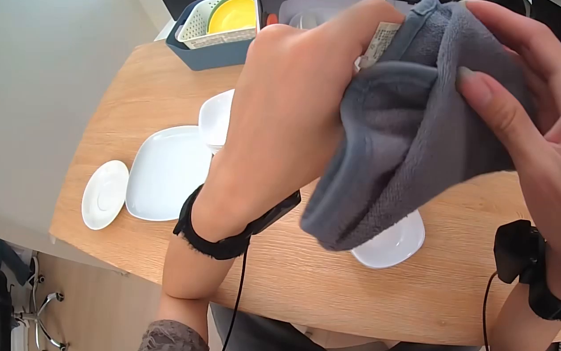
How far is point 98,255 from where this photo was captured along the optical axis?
43.3cm

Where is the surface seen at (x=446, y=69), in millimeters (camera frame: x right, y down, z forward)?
(69, -49, 96)

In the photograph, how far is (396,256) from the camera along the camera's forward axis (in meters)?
0.294

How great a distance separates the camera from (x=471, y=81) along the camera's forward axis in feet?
0.332

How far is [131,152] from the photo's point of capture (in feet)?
1.693

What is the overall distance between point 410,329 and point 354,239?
26.7cm

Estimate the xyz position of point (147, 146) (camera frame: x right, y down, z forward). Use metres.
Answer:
(-0.249, -0.061, 0.466)

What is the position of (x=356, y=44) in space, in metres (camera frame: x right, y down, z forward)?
(0.030, -0.057, 0.103)

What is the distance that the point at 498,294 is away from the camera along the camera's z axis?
253 mm

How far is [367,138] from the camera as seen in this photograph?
0.099 metres

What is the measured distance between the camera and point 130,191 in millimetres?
438

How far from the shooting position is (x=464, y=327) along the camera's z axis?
25.9 cm

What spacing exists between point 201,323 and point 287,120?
269mm

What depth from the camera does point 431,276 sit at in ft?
0.993
